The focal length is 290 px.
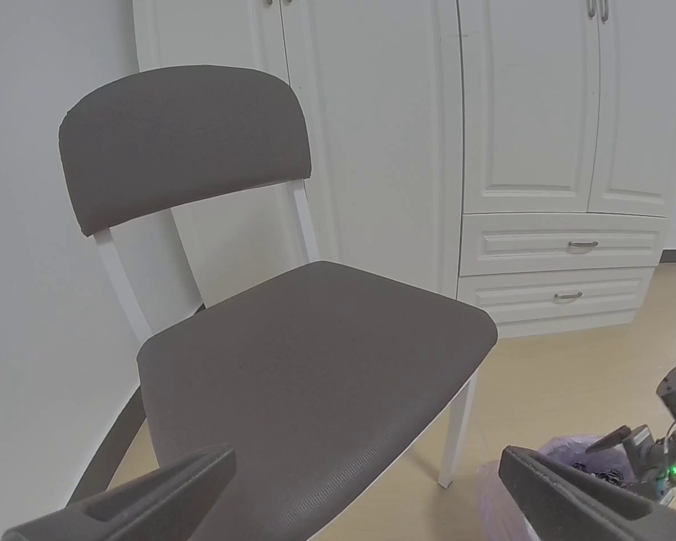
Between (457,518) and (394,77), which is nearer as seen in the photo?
(457,518)

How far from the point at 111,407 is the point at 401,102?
109.7cm

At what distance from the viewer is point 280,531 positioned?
0.482 ft

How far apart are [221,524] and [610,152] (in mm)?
1081

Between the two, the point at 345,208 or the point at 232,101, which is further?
the point at 345,208

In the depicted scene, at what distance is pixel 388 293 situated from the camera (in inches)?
16.16

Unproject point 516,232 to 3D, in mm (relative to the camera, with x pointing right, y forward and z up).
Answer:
(488, 725, 114)

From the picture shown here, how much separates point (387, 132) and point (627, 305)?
1044mm

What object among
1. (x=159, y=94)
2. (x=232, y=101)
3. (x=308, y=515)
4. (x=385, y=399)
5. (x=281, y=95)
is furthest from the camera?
(x=281, y=95)

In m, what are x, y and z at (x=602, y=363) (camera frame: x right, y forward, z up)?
(0.847, 0.691, -0.277)

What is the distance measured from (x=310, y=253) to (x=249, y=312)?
20.4 centimetres

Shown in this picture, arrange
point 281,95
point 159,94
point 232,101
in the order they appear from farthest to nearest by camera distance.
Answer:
point 281,95 → point 232,101 → point 159,94

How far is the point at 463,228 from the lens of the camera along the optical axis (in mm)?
741

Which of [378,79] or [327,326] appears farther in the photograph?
[378,79]

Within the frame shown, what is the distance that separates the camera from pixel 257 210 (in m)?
0.760

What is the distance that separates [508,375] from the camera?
0.748 meters

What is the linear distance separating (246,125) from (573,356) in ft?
3.556

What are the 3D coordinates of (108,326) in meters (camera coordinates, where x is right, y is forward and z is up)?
(-0.668, 0.724, -0.142)

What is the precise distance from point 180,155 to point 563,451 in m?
0.715

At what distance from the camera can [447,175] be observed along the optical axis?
69.2cm

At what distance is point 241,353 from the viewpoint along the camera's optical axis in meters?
0.329

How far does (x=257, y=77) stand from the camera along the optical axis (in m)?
0.442

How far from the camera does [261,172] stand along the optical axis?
1.551 feet
